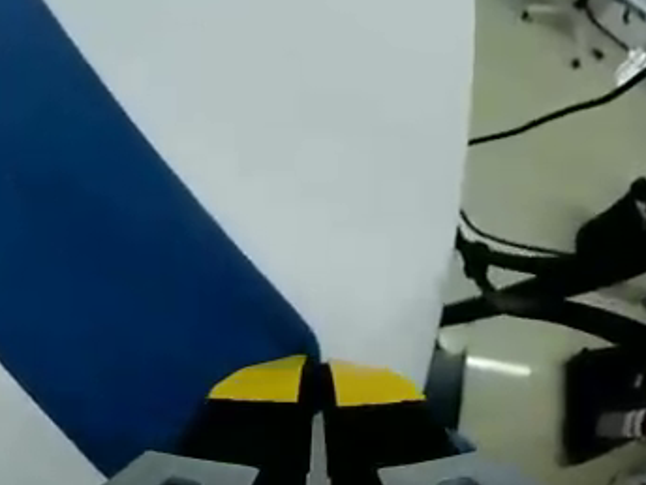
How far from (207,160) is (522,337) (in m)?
1.103

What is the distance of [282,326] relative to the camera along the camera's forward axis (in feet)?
0.427

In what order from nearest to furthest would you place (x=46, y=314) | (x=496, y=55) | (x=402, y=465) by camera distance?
(x=402, y=465), (x=46, y=314), (x=496, y=55)

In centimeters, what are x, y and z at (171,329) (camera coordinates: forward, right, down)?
(12.2, -4.9, 3.0)

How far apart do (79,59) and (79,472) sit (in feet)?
0.554

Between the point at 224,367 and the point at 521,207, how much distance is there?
4.170 ft

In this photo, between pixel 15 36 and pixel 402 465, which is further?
pixel 15 36

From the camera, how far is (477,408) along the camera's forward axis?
921 mm

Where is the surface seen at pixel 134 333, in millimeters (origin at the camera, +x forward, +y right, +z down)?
(119, -61, 32)

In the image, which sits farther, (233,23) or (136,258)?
(233,23)

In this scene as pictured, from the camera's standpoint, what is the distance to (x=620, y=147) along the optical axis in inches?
57.53

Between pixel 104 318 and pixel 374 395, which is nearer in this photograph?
pixel 374 395

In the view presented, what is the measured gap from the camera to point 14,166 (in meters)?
0.122

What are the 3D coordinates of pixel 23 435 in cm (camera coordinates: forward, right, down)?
(9.8, -10.2, 7.2)

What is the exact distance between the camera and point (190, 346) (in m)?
0.122

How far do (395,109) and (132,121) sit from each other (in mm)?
115

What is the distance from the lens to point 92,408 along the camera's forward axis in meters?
0.108

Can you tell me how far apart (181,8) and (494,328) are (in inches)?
41.62

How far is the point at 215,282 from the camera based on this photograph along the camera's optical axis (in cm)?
13.0

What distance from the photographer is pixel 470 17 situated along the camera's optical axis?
21.4 centimetres

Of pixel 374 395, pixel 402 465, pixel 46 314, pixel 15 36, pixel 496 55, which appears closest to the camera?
pixel 402 465

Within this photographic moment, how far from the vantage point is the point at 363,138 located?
0.164 meters

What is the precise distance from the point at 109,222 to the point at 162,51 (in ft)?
0.274
